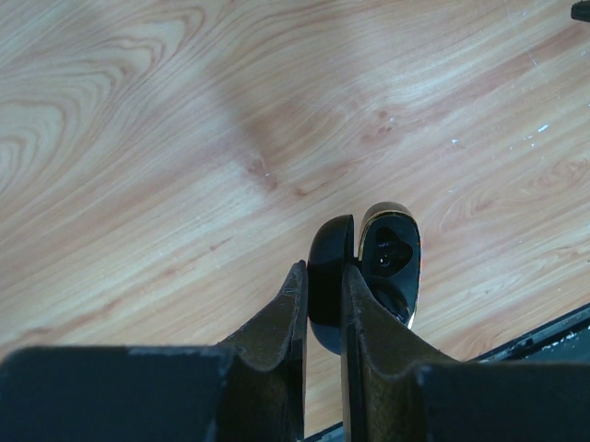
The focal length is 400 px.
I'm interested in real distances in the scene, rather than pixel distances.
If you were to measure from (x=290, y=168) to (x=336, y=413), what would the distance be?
27.7cm

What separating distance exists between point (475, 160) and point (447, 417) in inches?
11.31

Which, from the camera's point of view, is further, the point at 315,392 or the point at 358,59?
the point at 315,392

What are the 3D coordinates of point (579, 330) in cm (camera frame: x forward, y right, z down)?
(39.5, 30.3, 11.7)

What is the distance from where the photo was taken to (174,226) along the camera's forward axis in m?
0.288

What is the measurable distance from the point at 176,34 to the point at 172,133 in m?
0.058

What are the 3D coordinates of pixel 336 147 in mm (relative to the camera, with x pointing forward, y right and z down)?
(272, 29, -50)

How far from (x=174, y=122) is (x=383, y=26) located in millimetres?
140

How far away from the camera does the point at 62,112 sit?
246mm

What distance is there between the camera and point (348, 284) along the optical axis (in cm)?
12.1

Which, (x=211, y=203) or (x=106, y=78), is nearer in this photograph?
(x=106, y=78)

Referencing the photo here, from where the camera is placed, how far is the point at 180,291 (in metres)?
0.315

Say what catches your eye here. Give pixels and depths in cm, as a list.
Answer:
- open black charging case [389,258]: 14.4 cm

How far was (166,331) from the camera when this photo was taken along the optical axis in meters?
0.332

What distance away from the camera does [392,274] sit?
14.5 cm

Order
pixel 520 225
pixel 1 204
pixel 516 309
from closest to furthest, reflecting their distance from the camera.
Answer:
pixel 1 204
pixel 520 225
pixel 516 309

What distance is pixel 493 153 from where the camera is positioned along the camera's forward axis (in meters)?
0.285

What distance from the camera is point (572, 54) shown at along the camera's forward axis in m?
0.256
